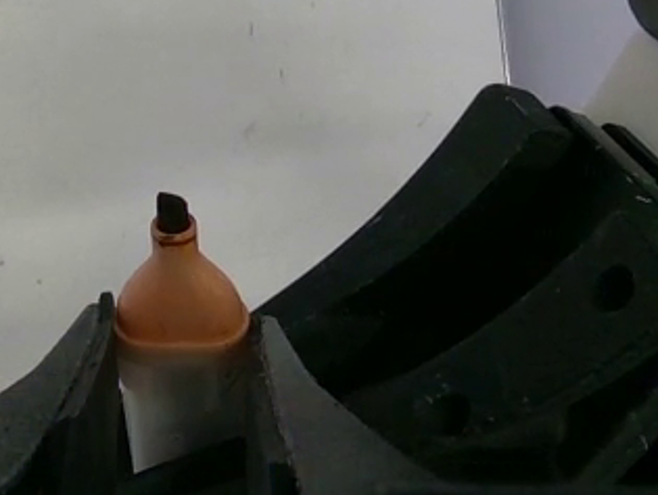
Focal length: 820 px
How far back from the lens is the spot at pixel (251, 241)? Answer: around 51.0 centimeters
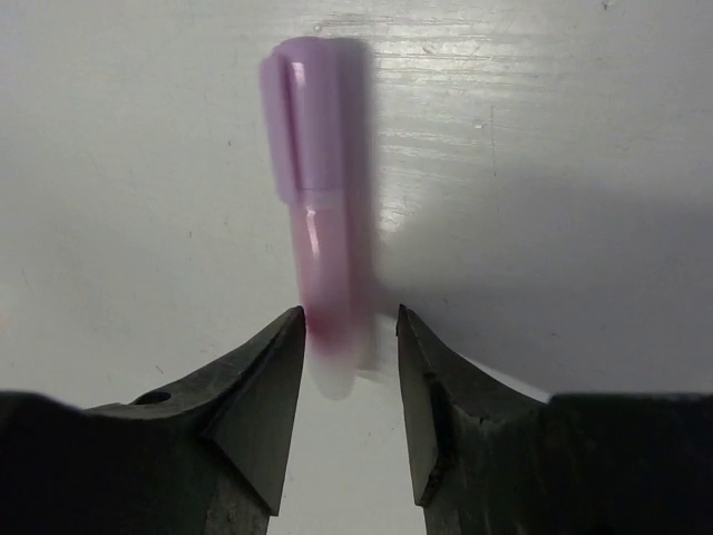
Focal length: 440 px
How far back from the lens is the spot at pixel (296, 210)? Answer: around 13.4 centimeters
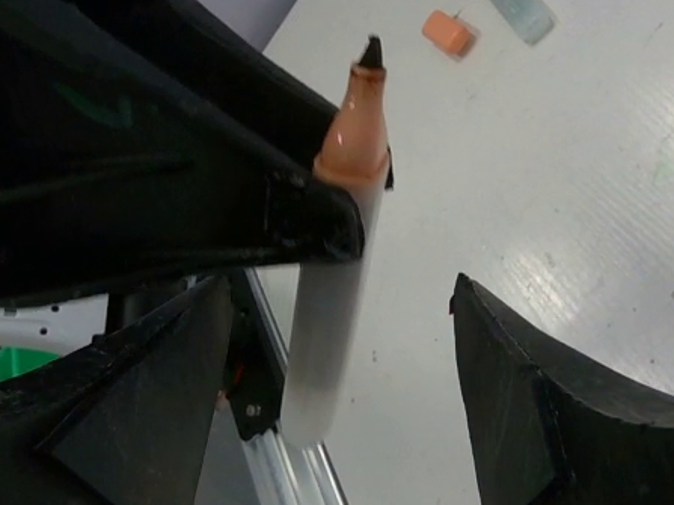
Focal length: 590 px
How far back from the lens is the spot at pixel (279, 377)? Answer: around 53.7 centimeters
